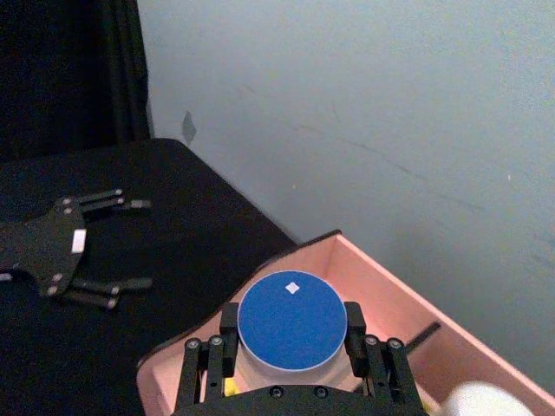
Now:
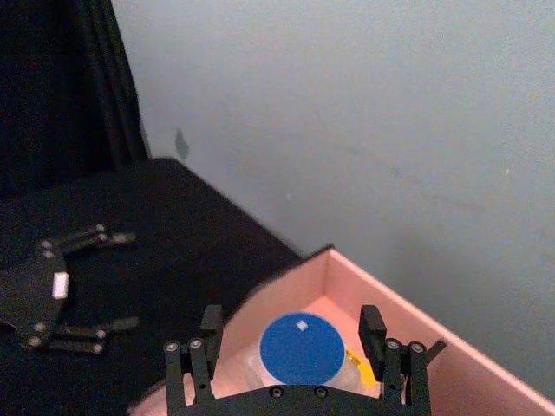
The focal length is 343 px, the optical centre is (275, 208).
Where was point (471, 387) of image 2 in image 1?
[457, 363]
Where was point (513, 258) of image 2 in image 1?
[503, 255]
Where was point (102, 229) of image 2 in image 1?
[120, 193]
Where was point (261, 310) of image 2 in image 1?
hidden
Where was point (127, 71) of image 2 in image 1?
[138, 49]
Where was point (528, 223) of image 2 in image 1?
[520, 223]
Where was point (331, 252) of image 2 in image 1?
[338, 237]
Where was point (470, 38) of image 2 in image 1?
[486, 50]
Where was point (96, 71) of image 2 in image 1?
[108, 45]
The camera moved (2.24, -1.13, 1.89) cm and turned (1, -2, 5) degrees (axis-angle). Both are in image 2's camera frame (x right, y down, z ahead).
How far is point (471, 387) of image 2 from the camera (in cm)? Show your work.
Match in image 1: (457, 363)
Lens distortion: small
Corrected for the turn = (457, 363) rotated by (-1, 2, -5) degrees = (488, 356)
Parallax in y = 356 - 387 = -31 px
Pixels from centre = 356 - 208 = 148 px
Depth = (focal length * move down - pixels from centre * move ahead) / parallax = (343 * (-1.13) - 148 * 1.89) / (-31) = (-387.59 - 279.72) / (-31) = -667.31 / (-31) = 21.5 cm
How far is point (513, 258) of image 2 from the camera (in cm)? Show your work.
Match in image 1: (503, 255)
Lens distortion: small
Corrected for the turn = (503, 255) rotated by (-1, 2, -5) degrees = (525, 241)
Parallax in y = 241 - 258 = -17 px
Pixels from centre = 241 - 208 = 33 px
Depth = (focal length * move down - pixels from centre * move ahead) / parallax = (343 * (-1.13) - 33 * 1.89) / (-17) = (-387.59 - 62.37) / (-17) = -449.96 / (-17) = 26.5 cm
